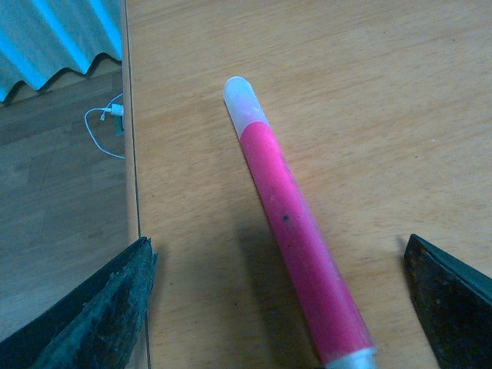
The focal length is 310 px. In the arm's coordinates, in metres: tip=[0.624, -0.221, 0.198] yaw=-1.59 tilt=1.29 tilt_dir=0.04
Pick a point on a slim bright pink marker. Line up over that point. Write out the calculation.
Slim bright pink marker: at (296, 231)
Where the gripper would land: (277, 249)
Gap right in the picture ~ 0.006 m
Gap up in the picture ~ 0.003 m
Picture right, in the arm's axes = (cos(yaw), sin(yaw)) = (cos(-1.59), sin(-1.59)) = (-0.019, -1.000)
Picture up, in the arm's axes = (-sin(yaw), cos(yaw)) = (1.000, -0.019)
Move = gap right * picture right + gap up * picture up = 0.006 * (-0.019, -1.000) + 0.003 * (1.000, -0.019) = (0.003, -0.006) m
Target = tip + move = (0.624, -0.221) + (0.003, -0.006) = (0.627, -0.227) m
Distance to move = sqrt(0.003**2 + (-0.006)**2) = 0.007 m
Lined up before the move (within 0.02 m)? 0.007 < 0.02, so yes
